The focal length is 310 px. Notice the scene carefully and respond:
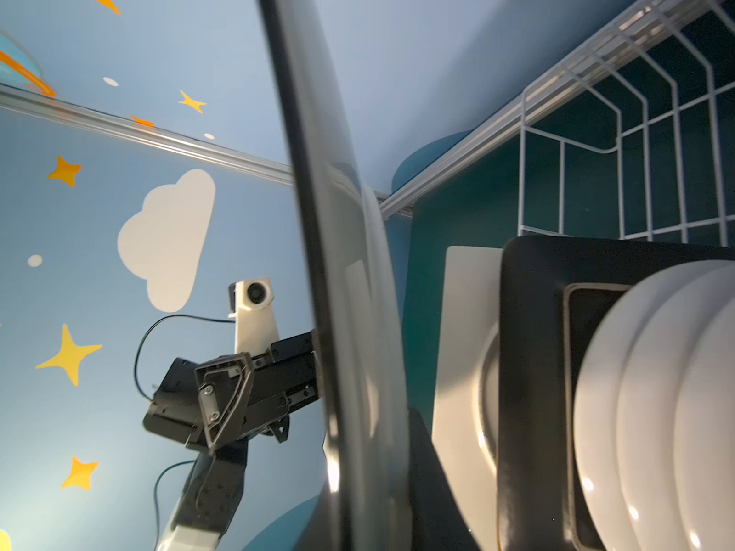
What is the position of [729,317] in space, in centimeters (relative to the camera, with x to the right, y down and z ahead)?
(16.9, 1.8, 14.0)

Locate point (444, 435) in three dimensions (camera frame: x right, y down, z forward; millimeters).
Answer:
(59, 113, 242)

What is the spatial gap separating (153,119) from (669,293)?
2.819ft

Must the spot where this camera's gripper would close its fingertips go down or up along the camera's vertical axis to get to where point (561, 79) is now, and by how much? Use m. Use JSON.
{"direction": "up", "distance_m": 0.250}

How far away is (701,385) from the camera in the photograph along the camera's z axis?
0.446ft

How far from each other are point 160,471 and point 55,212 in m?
0.546

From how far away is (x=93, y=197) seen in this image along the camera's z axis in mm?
669

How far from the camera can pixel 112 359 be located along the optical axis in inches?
26.27

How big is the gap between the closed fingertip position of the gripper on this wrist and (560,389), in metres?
0.145

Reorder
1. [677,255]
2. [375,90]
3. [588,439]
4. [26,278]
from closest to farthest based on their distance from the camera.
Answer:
[588,439]
[677,255]
[375,90]
[26,278]

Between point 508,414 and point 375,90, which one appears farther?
point 375,90

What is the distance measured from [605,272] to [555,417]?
0.298 feet

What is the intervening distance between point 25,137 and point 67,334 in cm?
38.6

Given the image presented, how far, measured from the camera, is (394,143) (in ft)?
2.010

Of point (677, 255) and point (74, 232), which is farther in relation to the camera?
point (74, 232)

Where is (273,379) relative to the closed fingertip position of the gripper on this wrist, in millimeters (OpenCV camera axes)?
(-92, 48, 209)

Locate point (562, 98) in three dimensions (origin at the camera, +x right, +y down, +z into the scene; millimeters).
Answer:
(234, -200, 348)

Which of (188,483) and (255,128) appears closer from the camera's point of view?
(188,483)

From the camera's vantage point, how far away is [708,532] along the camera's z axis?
0.129m

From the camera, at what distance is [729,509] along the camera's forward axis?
124 millimetres

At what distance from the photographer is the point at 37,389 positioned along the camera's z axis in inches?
24.72

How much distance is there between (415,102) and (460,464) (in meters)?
0.473

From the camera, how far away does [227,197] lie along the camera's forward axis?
0.757 m

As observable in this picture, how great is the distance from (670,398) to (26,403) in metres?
0.935

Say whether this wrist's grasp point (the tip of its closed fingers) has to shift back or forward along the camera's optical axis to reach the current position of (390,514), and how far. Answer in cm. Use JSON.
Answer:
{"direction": "back", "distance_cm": 3.5}

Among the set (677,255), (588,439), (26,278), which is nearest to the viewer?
(588,439)

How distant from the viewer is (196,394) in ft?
1.097
